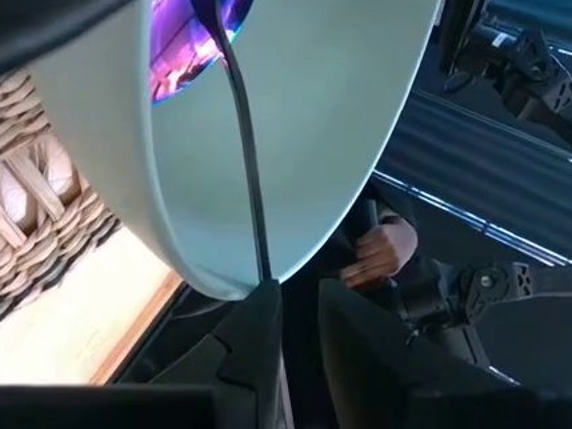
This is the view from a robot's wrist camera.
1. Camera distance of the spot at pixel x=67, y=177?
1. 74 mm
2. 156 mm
2.
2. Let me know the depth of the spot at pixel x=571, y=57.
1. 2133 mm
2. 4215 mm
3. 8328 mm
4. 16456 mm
1.
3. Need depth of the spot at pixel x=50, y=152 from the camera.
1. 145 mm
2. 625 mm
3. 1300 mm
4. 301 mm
1.
